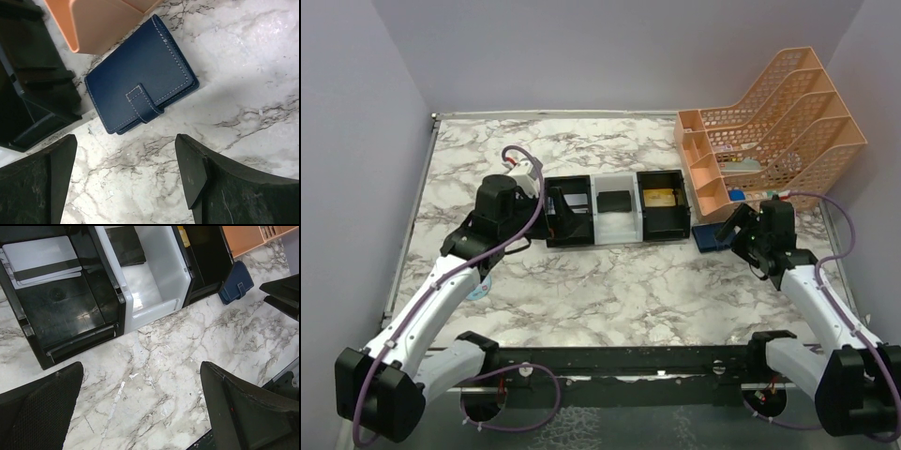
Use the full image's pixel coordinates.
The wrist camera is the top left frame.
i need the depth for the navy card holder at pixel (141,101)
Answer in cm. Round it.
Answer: About 19 centimetres.
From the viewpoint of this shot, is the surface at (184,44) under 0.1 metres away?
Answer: No.
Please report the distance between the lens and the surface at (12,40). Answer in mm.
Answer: About 189 millimetres.
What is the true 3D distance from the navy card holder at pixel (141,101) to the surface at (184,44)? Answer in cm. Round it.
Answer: About 7 centimetres.
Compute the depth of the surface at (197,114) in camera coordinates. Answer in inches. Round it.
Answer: About 8 inches.
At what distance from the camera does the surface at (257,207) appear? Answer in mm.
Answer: About 57 millimetres.
